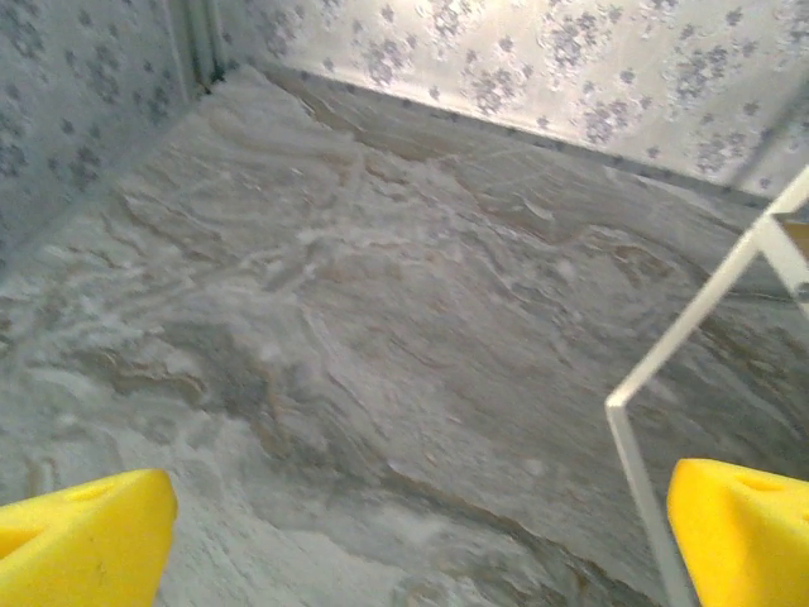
Question: How much do the fingers need to go left or right to get in line with the white shelf leg at (657, 367)? Answer in mm. No need to be exact.
Answer: Right by 139 mm

Question: What is the distance between the camera and the white shelf leg at (657, 367)? Answer in mm. No need to be exact.
Answer: 284 mm

